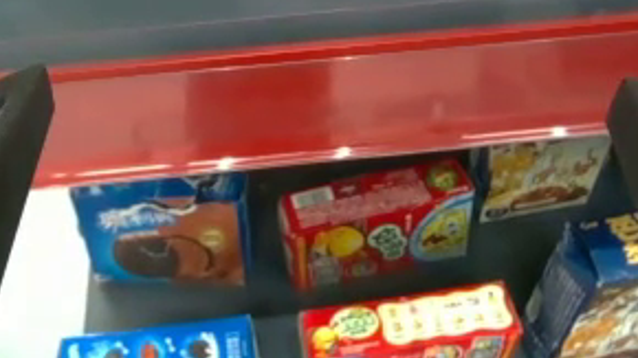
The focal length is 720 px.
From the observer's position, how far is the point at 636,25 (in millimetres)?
226

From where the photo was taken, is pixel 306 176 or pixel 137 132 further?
pixel 306 176

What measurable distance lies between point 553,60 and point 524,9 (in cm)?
1.8

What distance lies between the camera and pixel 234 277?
1.956ft

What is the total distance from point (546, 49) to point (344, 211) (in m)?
0.34

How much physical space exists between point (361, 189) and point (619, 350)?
220mm

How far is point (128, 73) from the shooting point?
8.41 inches

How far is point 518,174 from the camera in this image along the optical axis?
60.5cm

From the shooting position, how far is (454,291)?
0.52 meters

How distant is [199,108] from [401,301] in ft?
1.06

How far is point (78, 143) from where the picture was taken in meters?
0.22

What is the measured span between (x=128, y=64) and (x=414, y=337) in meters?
0.34

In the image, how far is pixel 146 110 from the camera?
0.724 feet

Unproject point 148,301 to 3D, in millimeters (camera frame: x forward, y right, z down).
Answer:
(595, -142, 102)

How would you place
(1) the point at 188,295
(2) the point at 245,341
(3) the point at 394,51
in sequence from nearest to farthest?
(3) the point at 394,51 < (2) the point at 245,341 < (1) the point at 188,295

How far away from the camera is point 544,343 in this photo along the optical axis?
54.2 centimetres

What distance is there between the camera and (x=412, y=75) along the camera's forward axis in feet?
0.74

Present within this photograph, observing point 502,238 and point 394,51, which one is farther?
point 502,238

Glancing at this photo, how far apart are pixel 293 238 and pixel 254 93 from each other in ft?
1.11

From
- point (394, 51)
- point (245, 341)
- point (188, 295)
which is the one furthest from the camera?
point (188, 295)

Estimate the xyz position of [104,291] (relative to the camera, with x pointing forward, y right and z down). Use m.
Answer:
(0.598, -0.180, 0.094)

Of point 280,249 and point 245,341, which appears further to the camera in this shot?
point 280,249

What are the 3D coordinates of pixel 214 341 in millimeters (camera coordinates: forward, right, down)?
(485, -71, 109)
